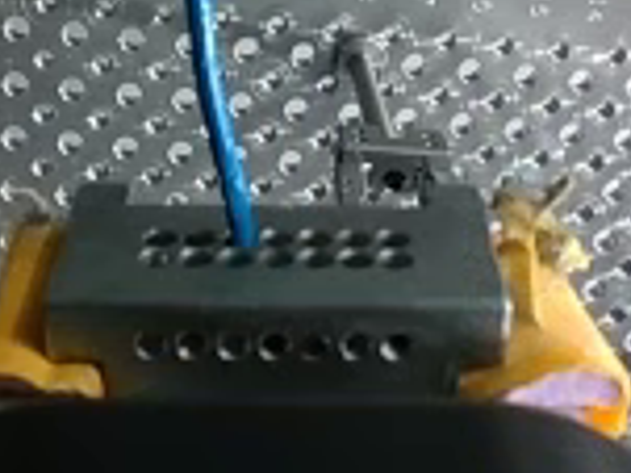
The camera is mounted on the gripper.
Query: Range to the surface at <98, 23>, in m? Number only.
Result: 0.432
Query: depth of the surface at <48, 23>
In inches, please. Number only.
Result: 17.0
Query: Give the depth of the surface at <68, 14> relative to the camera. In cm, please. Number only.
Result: 43.1
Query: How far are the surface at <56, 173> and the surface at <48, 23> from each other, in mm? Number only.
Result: 59
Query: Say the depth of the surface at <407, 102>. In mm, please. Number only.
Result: 452
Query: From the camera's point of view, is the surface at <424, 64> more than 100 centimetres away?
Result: no
